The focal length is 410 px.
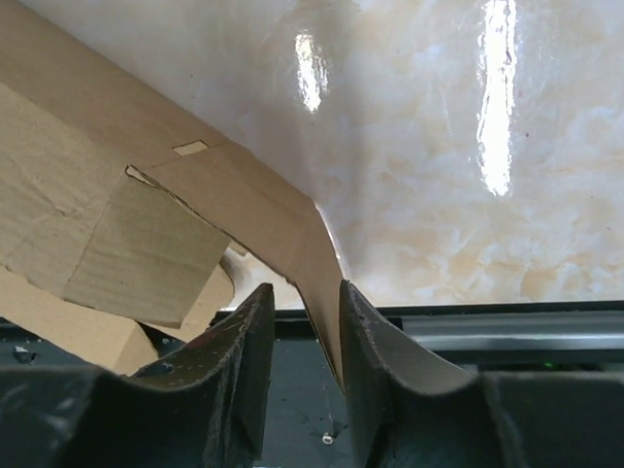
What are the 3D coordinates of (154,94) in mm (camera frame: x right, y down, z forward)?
(-73, -64, 187)

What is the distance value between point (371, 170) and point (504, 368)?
130 millimetres

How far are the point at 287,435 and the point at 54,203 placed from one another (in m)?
0.224

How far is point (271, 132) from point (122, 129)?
78 mm

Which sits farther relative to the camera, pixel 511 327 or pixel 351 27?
pixel 511 327

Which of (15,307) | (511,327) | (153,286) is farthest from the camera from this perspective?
(15,307)

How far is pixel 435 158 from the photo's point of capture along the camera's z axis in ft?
0.602

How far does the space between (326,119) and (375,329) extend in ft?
0.377

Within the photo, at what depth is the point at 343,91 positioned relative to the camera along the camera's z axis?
0.178 metres

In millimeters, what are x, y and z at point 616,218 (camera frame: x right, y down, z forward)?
(139, -7, 180)

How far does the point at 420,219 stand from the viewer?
197 mm

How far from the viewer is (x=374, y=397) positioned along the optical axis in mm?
65

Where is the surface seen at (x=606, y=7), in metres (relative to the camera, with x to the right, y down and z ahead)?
(0.110, -0.085, 0.148)

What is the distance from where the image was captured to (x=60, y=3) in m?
0.183

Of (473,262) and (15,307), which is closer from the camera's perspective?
(473,262)

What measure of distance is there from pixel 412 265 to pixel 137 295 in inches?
5.27

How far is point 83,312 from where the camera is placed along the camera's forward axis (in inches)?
10.33

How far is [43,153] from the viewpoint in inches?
4.43

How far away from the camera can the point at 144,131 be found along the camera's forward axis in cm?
13.7

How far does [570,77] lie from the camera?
0.525 feet

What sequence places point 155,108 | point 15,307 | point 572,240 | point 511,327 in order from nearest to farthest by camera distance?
point 155,108
point 572,240
point 511,327
point 15,307

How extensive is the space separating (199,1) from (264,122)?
0.186 ft
